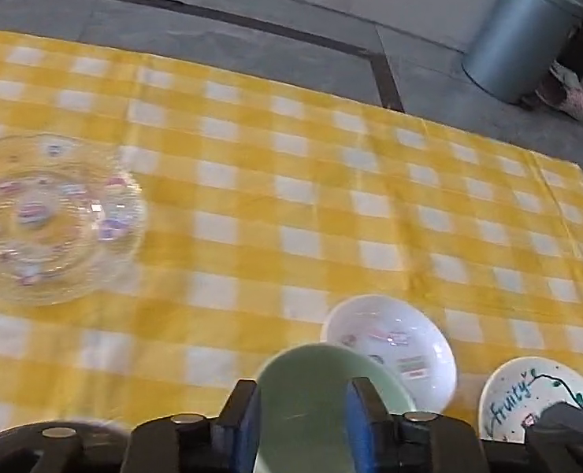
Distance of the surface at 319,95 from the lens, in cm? 55.4
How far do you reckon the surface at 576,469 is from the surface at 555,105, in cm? 177.7
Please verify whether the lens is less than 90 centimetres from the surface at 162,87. Yes
